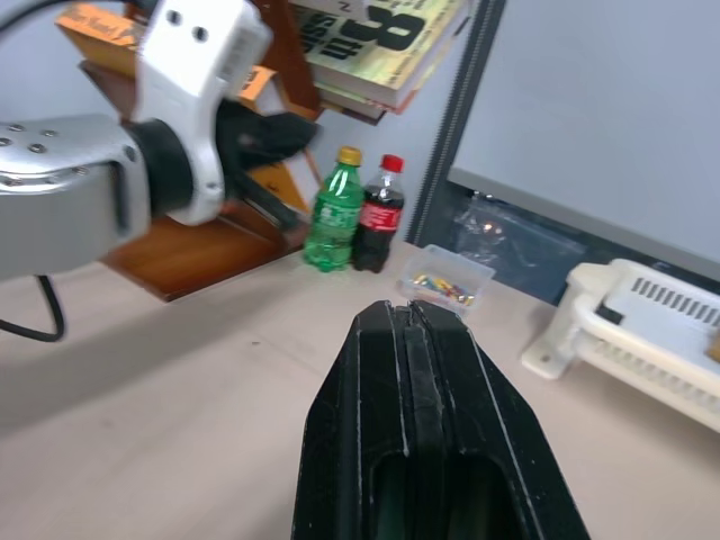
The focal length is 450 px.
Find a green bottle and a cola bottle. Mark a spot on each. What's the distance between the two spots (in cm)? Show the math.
Green bottle: at (333, 208), depth ≈ 55.2 cm
Cola bottle: at (381, 215), depth ≈ 58.1 cm
Gap across the image ≈ 6.2 cm
Depth gap = 58.1 - 55.2 = 2.9 cm
Total distance = sqrt(gap across the image^2 + depth gap^2) = sqrt(6.2^2 + 2.9^2) = 6.8 cm
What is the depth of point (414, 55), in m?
0.447
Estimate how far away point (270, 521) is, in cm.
26.9
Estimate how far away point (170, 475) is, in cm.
28.0
